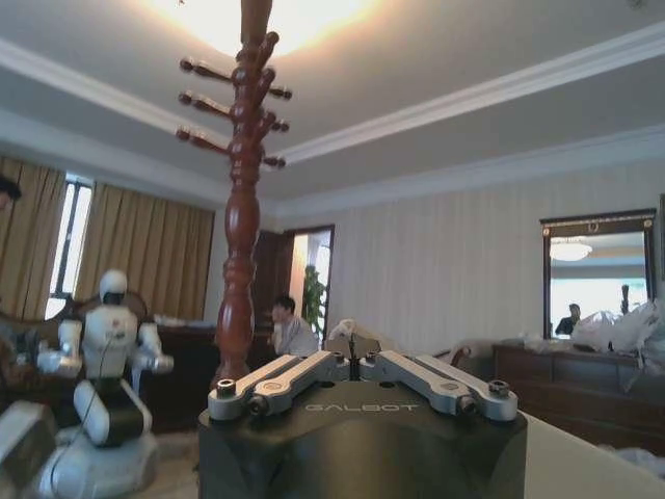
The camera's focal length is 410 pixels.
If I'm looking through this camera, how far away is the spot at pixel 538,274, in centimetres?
I'd say 332.0 cm.
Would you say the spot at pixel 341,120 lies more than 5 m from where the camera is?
no
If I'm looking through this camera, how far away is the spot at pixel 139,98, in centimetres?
334.4 cm or so.
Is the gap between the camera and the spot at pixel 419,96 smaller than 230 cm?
no
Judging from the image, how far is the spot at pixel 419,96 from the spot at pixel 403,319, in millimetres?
approx 2153 mm
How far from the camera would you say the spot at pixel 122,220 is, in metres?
The spot at pixel 122,220 sits about 4.688 m away.
